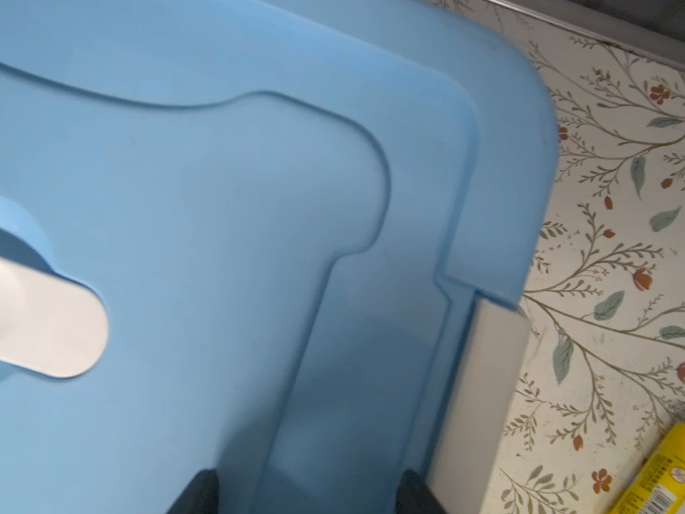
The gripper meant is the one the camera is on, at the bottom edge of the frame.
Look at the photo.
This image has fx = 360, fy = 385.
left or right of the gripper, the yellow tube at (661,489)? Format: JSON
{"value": "right"}
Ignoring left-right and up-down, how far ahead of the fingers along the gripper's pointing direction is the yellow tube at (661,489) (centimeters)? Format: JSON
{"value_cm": 10.2}
